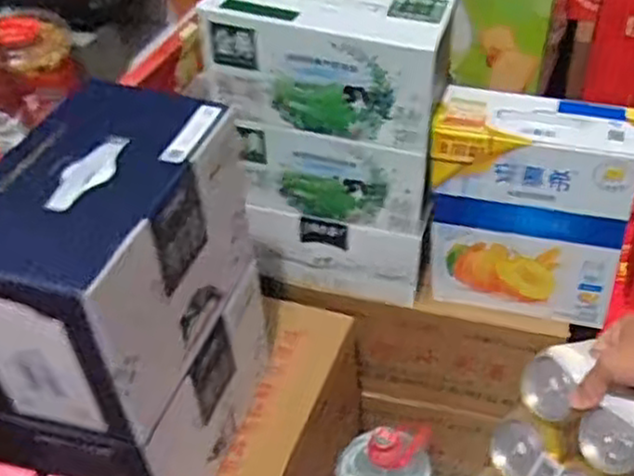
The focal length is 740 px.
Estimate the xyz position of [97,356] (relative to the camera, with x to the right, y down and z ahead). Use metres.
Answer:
(-0.179, 0.100, 0.667)

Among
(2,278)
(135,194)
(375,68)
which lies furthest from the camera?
(375,68)

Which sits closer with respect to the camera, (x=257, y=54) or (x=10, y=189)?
(x=10, y=189)

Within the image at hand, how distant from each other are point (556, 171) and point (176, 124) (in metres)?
0.466

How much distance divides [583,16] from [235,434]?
44.93 inches

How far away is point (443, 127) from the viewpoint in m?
0.942

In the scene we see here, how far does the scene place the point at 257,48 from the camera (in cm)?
93.0

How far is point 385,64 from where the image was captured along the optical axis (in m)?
0.888

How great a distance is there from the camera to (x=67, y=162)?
29.13 inches

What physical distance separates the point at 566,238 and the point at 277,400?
0.461 metres

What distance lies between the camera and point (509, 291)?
3.578 ft

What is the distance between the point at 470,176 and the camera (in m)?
0.970

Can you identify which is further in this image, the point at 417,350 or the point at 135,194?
the point at 417,350

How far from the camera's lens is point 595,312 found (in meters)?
1.068

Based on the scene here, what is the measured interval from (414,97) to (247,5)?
0.224m

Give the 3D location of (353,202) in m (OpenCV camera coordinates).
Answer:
(0.055, -0.050, 1.049)

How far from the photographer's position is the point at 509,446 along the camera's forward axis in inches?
24.18

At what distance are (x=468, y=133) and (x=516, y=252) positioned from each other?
208mm

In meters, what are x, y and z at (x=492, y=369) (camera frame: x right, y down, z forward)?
(0.292, 0.220, 1.204)

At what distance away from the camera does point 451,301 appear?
44.57 inches

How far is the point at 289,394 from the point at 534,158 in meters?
0.473

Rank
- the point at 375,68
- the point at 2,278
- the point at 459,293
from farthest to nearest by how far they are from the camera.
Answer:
1. the point at 459,293
2. the point at 375,68
3. the point at 2,278
